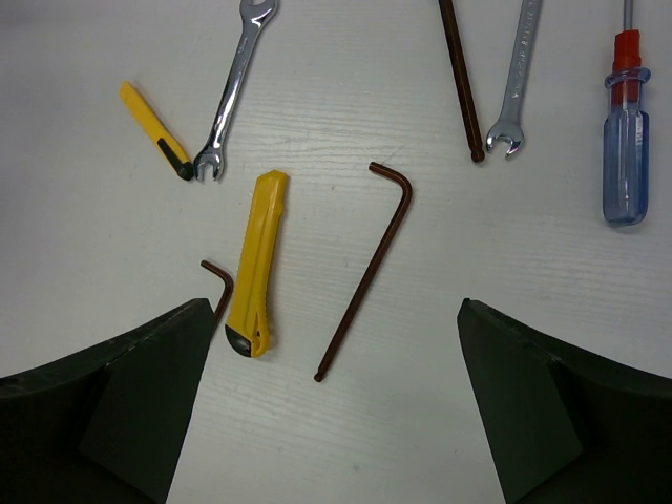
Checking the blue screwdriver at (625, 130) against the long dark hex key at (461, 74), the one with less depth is the blue screwdriver.
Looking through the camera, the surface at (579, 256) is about 23 cm away.
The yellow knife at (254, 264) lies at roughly 28 cm from the camera.
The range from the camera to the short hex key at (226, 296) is 29 cm.
